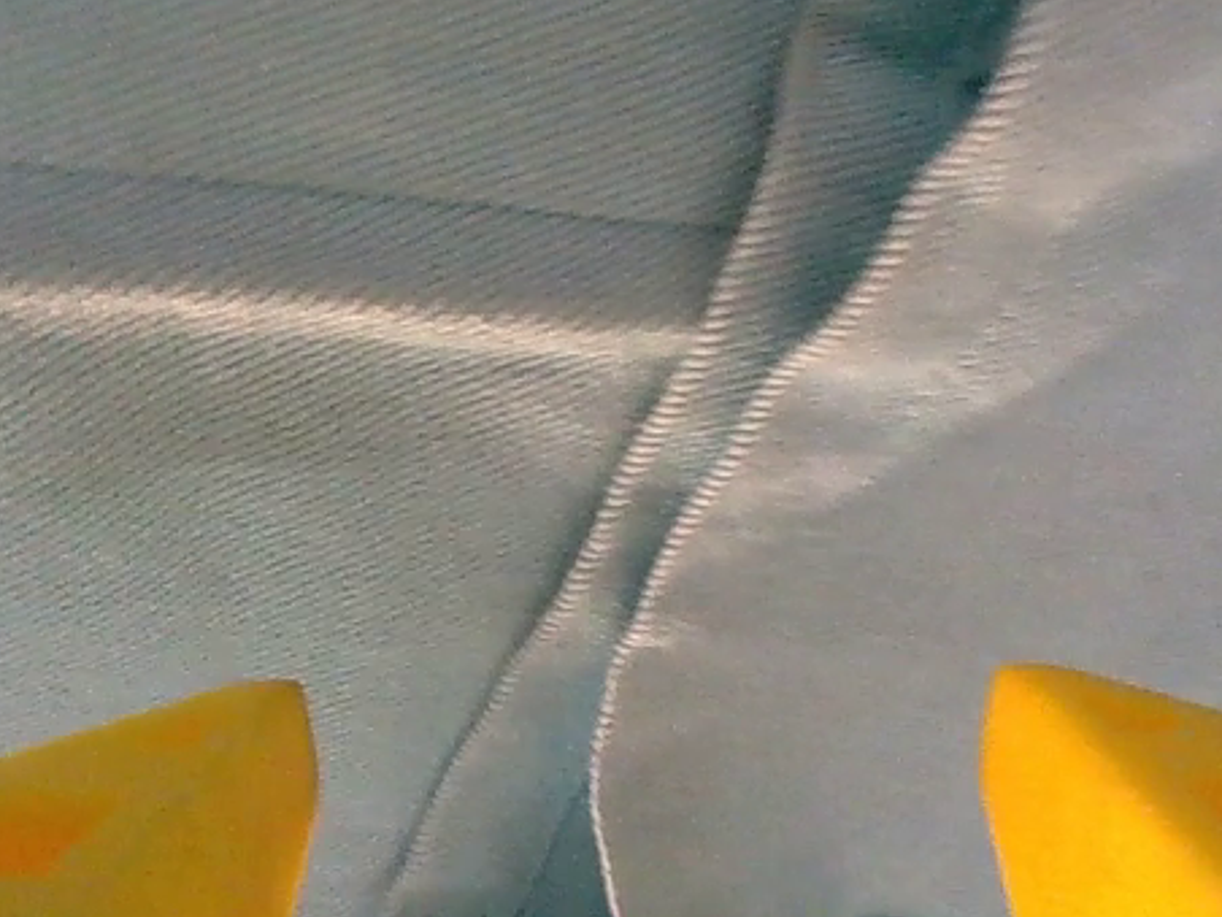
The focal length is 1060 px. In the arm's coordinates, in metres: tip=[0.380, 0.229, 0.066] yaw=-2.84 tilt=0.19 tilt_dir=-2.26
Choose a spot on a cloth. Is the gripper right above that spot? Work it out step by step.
Cloth: pixel (623, 336)
Going straight down, the gripper lands at: (587, 481)
Gap right in the image ≈ 0.005 m
Gap up in the image ≈ 0.019 m
Image right, in the arm's axes = (cos(yaw), sin(yaw)) = (cos(-2.84), sin(-2.84)) = (-0.955, -0.297)
Image up, in the arm's axes = (-sin(yaw), cos(yaw)) = (0.297, -0.955)
Move = gap right · image right + gap up · image up = 0.005 · (-0.955, -0.297) + 0.019 · (0.297, -0.955) = (0.001, -0.020) m
Target = tip + move = (0.380, 0.229) + (0.001, -0.020) = (0.381, 0.209) m
Length of the move = √(0.001² + (-0.020)²) = 0.02002 m
Lined up (within 0.02 m)? 0.02002 ≥ 0.02, so no
